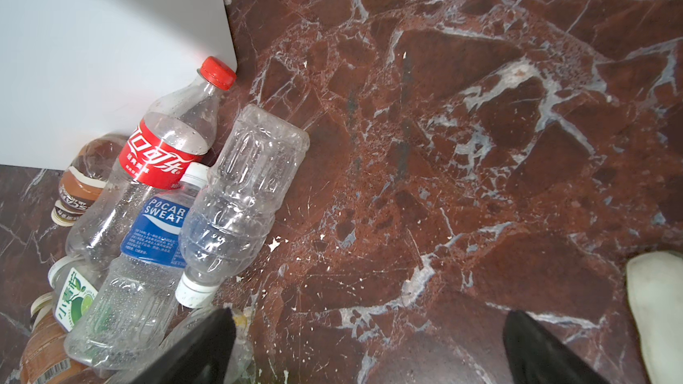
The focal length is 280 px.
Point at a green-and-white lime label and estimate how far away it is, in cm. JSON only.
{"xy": [78, 292], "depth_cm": 29.3}
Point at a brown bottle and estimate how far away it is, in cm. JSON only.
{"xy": [83, 179], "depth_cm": 29.1}
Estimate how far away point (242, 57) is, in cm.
31.3
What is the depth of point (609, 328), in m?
0.154
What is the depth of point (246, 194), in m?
0.210
